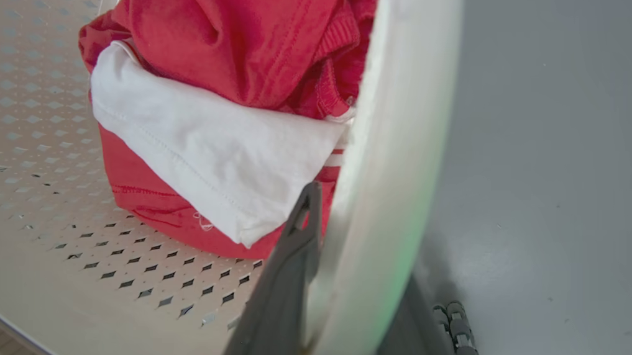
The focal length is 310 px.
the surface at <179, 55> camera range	6.5 inches
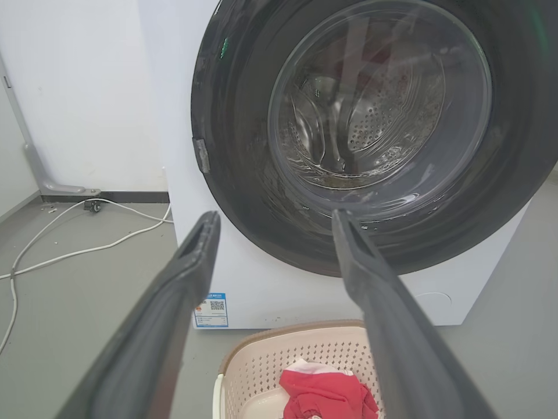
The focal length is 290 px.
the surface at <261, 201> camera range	17.2 inches
